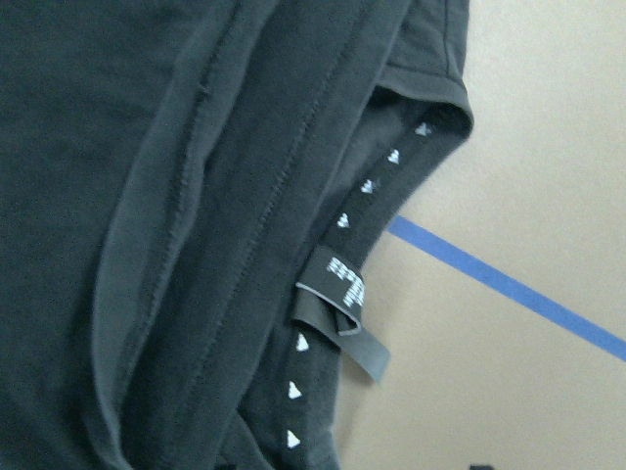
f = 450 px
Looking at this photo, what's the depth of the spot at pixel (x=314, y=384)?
It's roughly 0.19 meters from the lens.

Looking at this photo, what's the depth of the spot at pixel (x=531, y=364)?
It's roughly 0.23 meters from the lens.

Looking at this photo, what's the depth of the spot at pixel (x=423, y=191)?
It's roughly 0.22 meters from the lens.

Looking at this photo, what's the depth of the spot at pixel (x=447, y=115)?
It's roughly 0.22 meters from the lens.

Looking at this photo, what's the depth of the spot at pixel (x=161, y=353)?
It's roughly 0.18 meters from the lens.

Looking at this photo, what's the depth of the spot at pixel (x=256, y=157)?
It's roughly 0.20 meters from the lens.

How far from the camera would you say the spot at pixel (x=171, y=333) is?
The spot at pixel (x=171, y=333) sits about 0.18 meters away.

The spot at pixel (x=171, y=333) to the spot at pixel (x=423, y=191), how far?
Roughly 0.13 meters.

